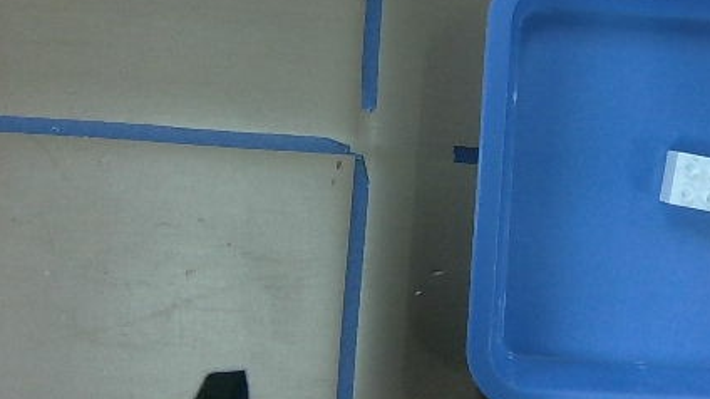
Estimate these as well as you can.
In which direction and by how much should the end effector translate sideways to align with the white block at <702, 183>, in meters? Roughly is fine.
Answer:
right by 0.15
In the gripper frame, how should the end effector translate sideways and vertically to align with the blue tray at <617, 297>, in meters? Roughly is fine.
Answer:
right by 0.10 / down by 0.10
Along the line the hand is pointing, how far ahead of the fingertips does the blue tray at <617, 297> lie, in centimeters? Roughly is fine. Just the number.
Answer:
32
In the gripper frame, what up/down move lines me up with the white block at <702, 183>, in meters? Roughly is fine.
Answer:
down by 0.03
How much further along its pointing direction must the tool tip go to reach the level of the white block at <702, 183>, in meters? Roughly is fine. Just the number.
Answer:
0.31
